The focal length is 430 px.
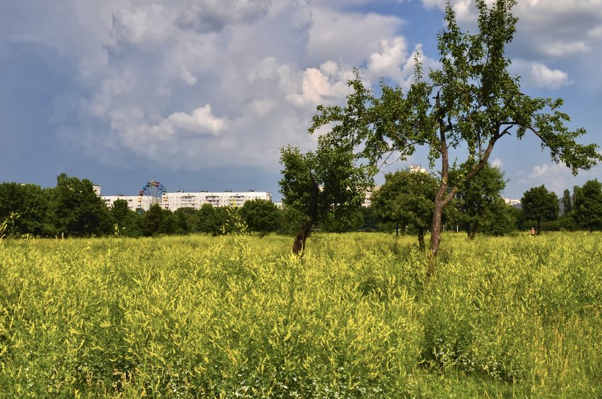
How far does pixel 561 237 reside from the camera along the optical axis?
1548 inches

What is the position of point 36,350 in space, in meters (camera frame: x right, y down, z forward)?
(-3.97, 2.25, 6.54)

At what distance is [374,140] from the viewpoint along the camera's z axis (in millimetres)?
16789

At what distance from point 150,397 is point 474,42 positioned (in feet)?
51.0

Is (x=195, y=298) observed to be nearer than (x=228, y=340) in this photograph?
No

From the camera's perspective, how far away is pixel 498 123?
15.9 m

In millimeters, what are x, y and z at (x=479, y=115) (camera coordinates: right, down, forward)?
(6429, -3039, 15462)

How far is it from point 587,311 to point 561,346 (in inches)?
150

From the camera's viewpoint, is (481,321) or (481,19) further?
(481,19)

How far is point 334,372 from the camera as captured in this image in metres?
6.19

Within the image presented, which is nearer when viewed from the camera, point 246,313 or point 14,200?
point 246,313

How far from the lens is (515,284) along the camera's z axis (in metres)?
12.3

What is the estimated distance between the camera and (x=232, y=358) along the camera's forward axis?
20.5ft

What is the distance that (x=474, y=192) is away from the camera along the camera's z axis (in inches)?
1662

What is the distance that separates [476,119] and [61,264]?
14534 millimetres

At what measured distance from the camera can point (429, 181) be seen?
33511 millimetres

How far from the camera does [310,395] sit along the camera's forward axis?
6210 mm

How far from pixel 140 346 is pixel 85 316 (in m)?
2.03

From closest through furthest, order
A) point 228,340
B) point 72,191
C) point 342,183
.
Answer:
point 228,340
point 342,183
point 72,191

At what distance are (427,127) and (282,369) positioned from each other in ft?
39.0

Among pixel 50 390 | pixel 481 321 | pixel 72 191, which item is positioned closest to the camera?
pixel 50 390

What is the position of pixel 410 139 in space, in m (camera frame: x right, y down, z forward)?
(4.10, -2.27, 16.12)

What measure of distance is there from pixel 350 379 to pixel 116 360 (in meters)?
3.90
